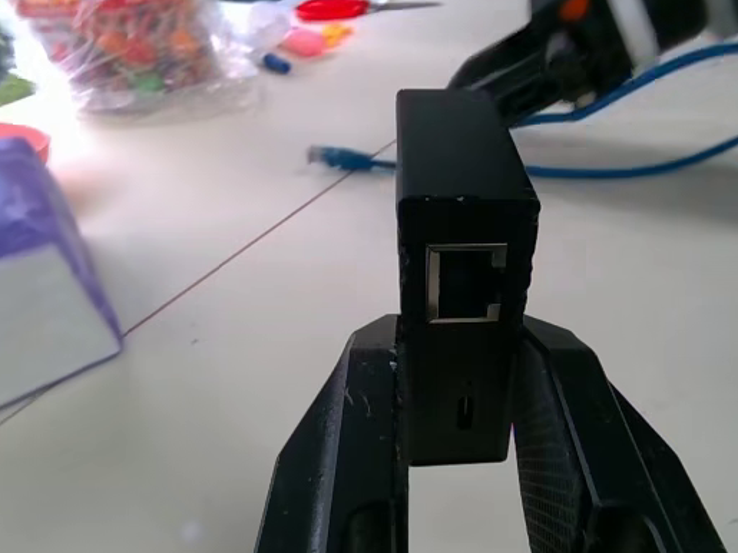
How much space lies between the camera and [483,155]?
8.5 cm

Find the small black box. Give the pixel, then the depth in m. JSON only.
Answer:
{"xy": [463, 270], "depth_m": 0.079}

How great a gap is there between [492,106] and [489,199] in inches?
1.34

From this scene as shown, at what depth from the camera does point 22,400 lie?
0.21 m

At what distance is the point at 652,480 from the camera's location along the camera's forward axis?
5.9 cm

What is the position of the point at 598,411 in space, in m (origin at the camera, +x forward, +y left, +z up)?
(0.065, -0.027, -0.016)

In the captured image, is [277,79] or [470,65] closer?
[470,65]

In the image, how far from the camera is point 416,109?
3.92 inches

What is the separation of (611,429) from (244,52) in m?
0.50

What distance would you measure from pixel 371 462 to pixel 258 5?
25.36 inches

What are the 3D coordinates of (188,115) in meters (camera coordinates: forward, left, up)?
(0.428, 0.132, 0.119)

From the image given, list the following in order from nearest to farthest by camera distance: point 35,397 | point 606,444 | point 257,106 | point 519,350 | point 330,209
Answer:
point 606,444 → point 519,350 → point 35,397 → point 330,209 → point 257,106

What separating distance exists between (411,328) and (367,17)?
2.038 feet

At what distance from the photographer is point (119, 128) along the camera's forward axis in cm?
42.4

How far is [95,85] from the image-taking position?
414 mm

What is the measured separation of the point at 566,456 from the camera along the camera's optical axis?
62mm

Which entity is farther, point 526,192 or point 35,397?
point 35,397

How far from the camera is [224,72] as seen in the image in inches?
18.34
